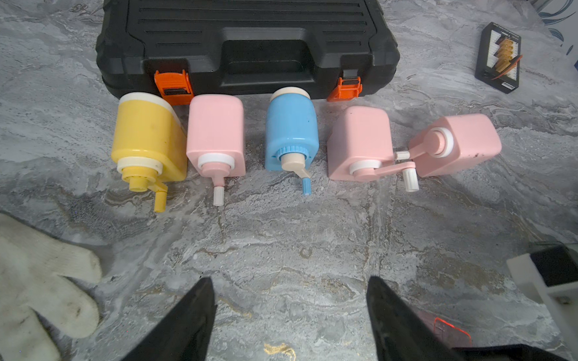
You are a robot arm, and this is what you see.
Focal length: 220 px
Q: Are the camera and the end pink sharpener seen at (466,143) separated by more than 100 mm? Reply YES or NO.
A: YES
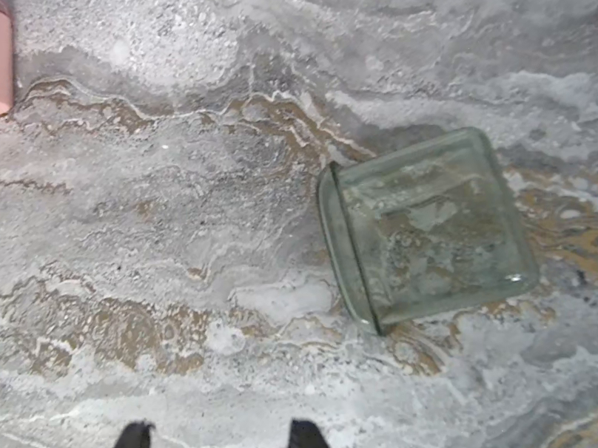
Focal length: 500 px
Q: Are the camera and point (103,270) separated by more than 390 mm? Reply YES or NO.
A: NO
